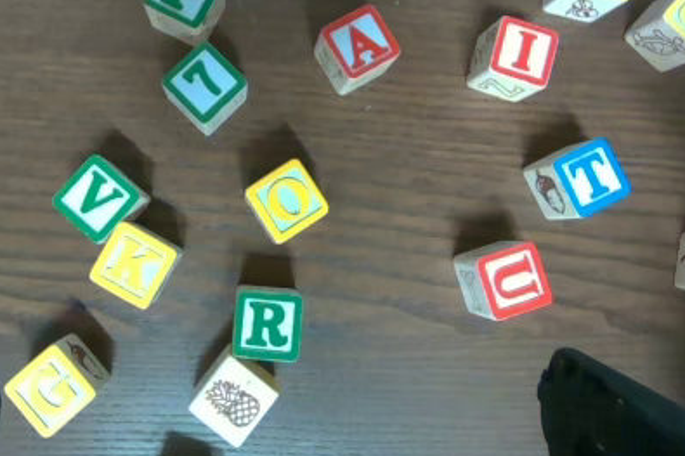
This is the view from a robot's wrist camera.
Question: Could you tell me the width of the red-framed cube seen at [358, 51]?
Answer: 1.4 inches

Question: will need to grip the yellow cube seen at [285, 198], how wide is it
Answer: 1.2 inches

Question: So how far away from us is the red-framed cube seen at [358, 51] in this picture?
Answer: 10.5 inches

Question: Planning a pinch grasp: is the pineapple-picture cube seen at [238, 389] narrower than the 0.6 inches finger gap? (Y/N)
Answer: N

